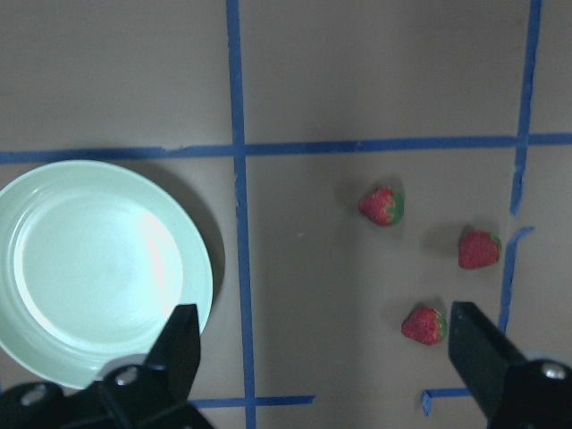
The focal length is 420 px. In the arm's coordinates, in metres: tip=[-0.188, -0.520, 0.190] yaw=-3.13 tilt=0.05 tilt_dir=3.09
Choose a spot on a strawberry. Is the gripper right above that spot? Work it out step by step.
Strawberry: pixel (424, 326)
Where the gripper would land: (300, 208)
Gap right in the picture ≈ 0.105 m
Gap up in the picture ≈ -0.104 m
Picture right, in the arm's axes = (cos(yaw), sin(yaw)) = (cos(-3.13), sin(-3.13)) = (-1.000, -0.012)
Picture up, in the arm's axes = (-sin(yaw), cos(yaw)) = (0.012, -1.000)
Move = gap right × picture right + gap up × picture up = 0.105 × (-1.000, -0.012) + (-0.104) × (0.012, -1.000) = (-0.106, 0.103) m
Target = tip + move = (-0.188, -0.520) + (-0.106, 0.103) = (-0.294, -0.417) m
Length of the move = √((-0.106)² + 0.103²) = 0.148 m
Lined up (within 0.02 m)? 0.148 ≥ 0.02, so no
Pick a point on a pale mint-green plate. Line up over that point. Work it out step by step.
Pale mint-green plate: pixel (102, 254)
Where the gripper would land: (300, 208)
Gap right in the picture ≈ -0.172 m
Gap up in the picture ≈ -0.035 m
Picture right, in the arm's axes = (cos(yaw), sin(yaw)) = (cos(-3.13), sin(-3.13)) = (-1.000, -0.012)
Picture up, in the arm's axes = (-sin(yaw), cos(yaw)) = (0.012, -1.000)
Move = gap right × picture right + gap up × picture up = -0.172 × (-1.000, -0.012) + (-0.035) × (0.012, -1.000) = (0.172, 0.037) m
Target = tip + move = (-0.188, -0.520) + (0.172, 0.037) = (-0.016, -0.483) m
Length of the move = √(0.172² + 0.037²) = 0.176 m
Lined up before the move (within 0.02 m)? 0.176 ≥ 0.02, so no
